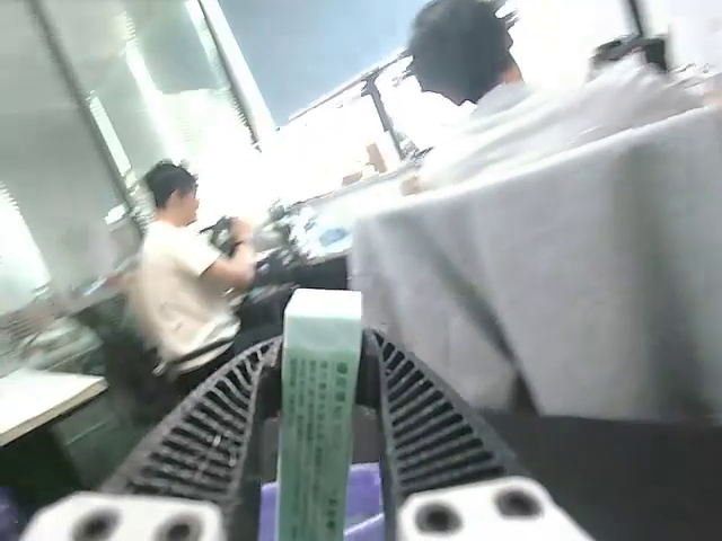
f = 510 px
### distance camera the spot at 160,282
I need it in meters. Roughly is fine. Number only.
1.63

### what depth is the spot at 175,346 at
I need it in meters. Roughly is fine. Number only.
1.64

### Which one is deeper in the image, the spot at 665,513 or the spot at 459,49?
spot at 459,49

